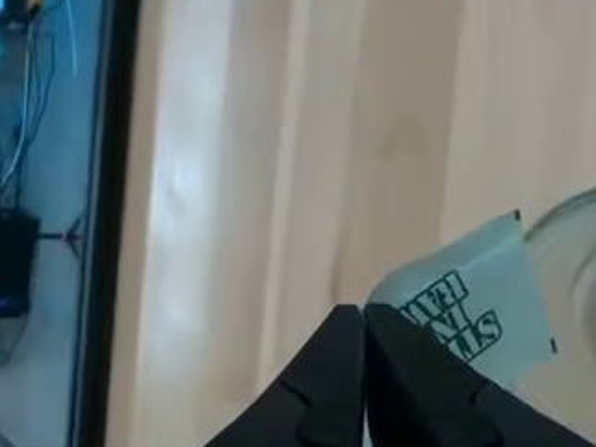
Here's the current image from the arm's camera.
The spot at [253, 89] is how far from the camera? No need to be exact. Answer: 31 centimetres.
Does the spot at [444, 421] sit beyond the 9 centimetres mark from the camera? Answer: No.
what's the real distance the spot at [51, 86] to the spot at [565, 188]
No need to be exact. Answer: 298 centimetres.
So is the spot at [396, 221] further from the camera than 10 centimetres, would you say? Answer: Yes.
